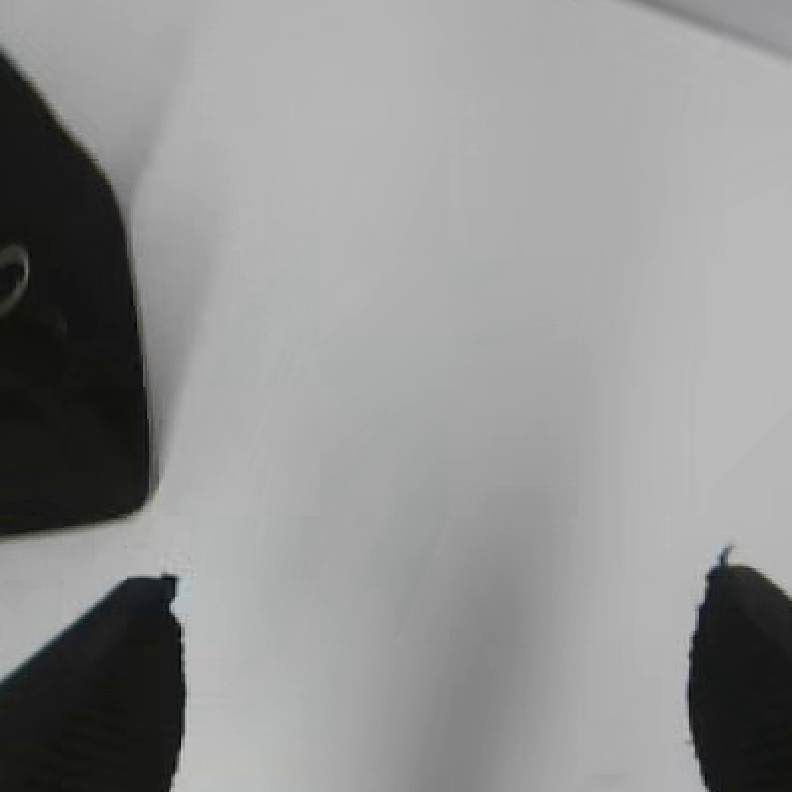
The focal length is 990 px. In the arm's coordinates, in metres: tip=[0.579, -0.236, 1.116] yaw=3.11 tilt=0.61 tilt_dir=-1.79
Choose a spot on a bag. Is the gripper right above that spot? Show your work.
Bag: pixel (9, 404)
Spot straight below the gripper: (336, 626)
Offset right in the picture ≈ -0.127 m
Offset up in the picture ≈ 0.085 m
Picture right, in the arm's axes = (cos(yaw), sin(yaw)) = (cos(3.11), sin(3.11)) = (-1.000, 0.032)
Picture up, in the arm's axes = (-sin(yaw), cos(yaw)) = (-0.032, -1.000)
Move = offset right × picture right + offset up × picture up = -0.127 × (-1.000, 0.032) + 0.085 × (-0.032, -1.000) = (0.124, -0.089) m
New position = tip + move = (0.579, -0.236) + (0.124, -0.089) = (0.703, -0.325) m
Distance to move = √(0.124² + (-0.089)²) = 0.153 m
Lined up (within 0.02 m)? 0.153 ≥ 0.02, so no
